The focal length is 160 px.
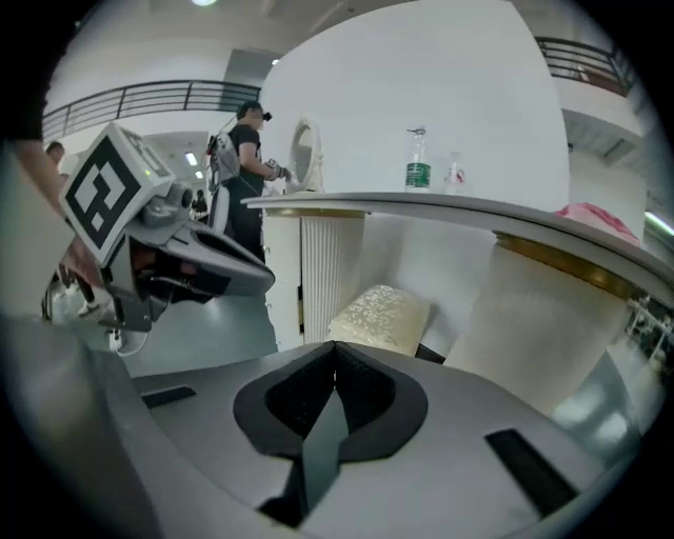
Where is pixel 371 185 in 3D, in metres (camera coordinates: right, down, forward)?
(0.183, -0.441, 0.807)

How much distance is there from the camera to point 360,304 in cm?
53.4

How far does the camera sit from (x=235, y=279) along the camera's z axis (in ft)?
0.447

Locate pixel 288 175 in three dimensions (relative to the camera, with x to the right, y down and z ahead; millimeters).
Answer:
(-528, -973, 1525)

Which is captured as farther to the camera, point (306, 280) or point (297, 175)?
point (297, 175)

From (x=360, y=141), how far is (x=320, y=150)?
1.474 ft

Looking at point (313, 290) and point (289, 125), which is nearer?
point (313, 290)

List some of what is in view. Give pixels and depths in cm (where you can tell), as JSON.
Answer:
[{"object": "person", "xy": [244, 159]}, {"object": "stool", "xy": [381, 317], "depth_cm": 47.4}]

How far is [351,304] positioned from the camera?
1.775 ft

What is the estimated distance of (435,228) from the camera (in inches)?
24.08

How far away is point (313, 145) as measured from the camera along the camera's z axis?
1085 millimetres

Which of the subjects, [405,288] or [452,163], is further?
[405,288]

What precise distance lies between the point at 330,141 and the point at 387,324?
122.4 centimetres

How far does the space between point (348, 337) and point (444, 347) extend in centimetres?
58.7

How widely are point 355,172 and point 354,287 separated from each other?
0.701m

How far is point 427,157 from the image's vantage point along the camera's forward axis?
0.465 m

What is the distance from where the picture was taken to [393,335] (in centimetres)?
40.9

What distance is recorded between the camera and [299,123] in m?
1.201
